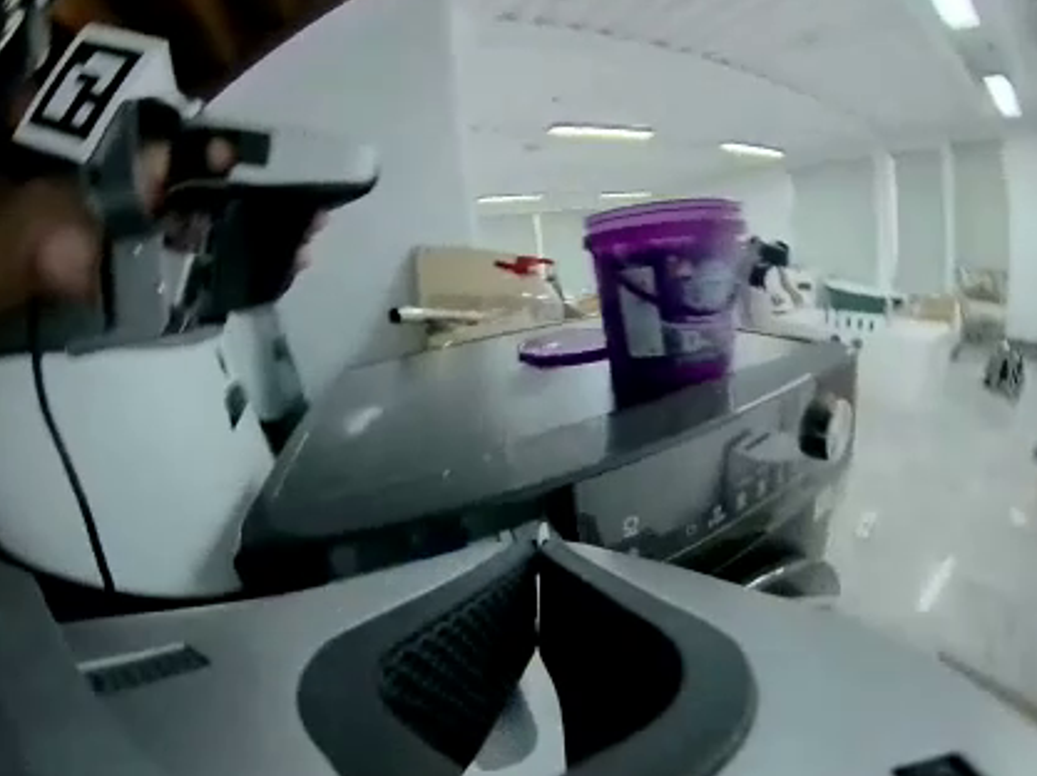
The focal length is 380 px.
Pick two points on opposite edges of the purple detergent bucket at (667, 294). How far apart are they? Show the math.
Real span ~ 13.5 cm
Opposite edges: (600, 311), (740, 289)
Apparent span = sqrt((740 - 600)**2 + (311 - 289)**2) = 142 px
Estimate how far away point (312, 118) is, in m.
1.220
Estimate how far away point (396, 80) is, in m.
1.342
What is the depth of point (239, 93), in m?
1.050
